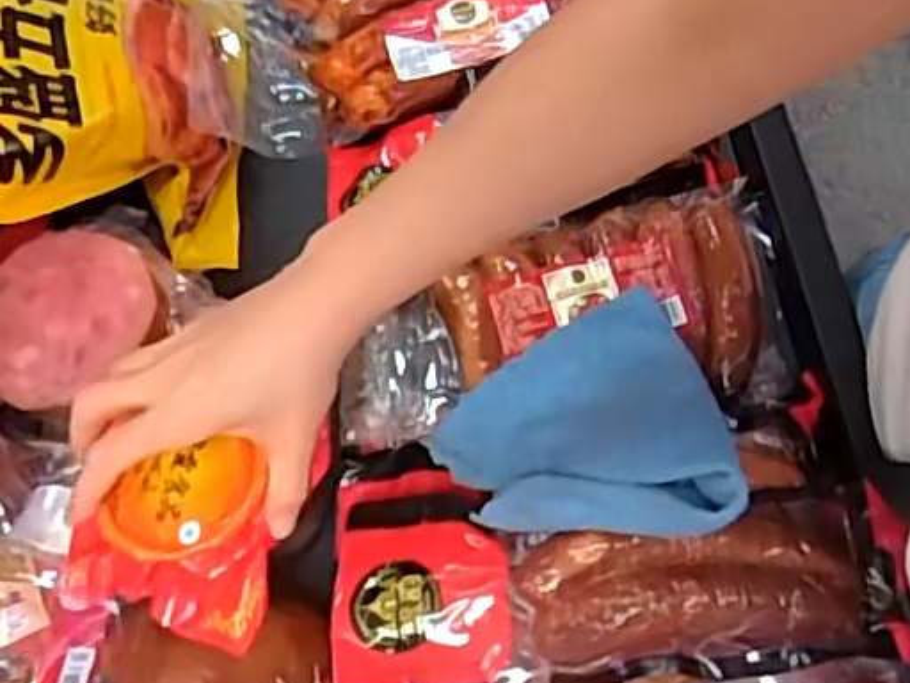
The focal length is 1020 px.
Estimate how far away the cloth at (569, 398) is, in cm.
50.4
